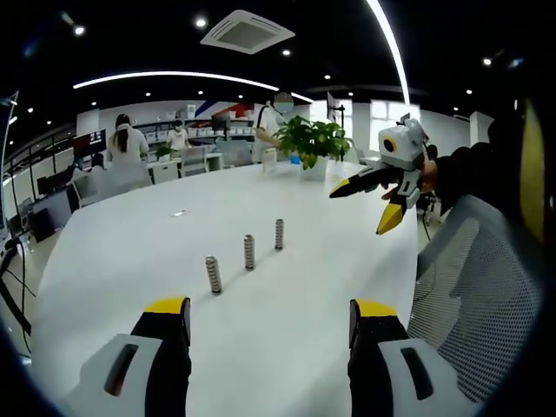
- Which has more distance from the camera: the surface at (135, 322) or the surface at (213, 188)?
- The surface at (213, 188)
- Give the depth of the potted plant at (313, 143) relative to the camera.
- 80.7cm
- How far away does the surface at (203, 334) sit from the point where this was shot?
- 16.4cm
- Give an estimate of the distance between the potted plant at (313, 143) and the surface at (135, 322).
- 88.6cm
- Distance from the surface at (213, 188) to the surface at (230, 261)?
- 52.8cm
- What is the depth value of the surface at (386, 114)?
- 395.7cm
